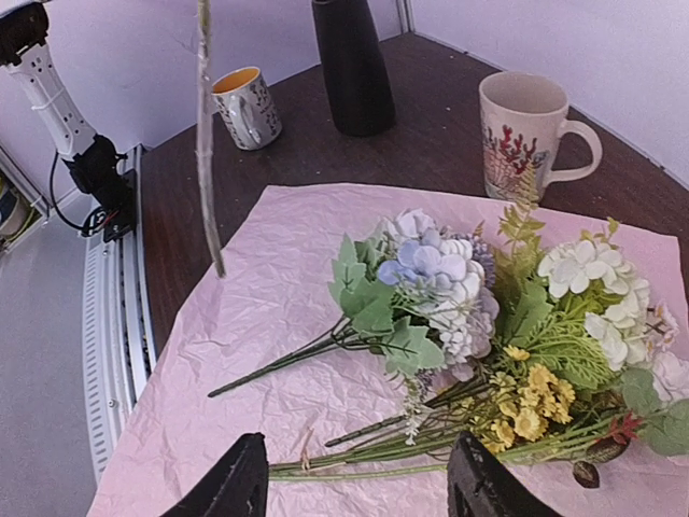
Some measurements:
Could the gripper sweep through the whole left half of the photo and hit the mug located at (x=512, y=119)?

no

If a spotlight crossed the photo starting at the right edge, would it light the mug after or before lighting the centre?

before

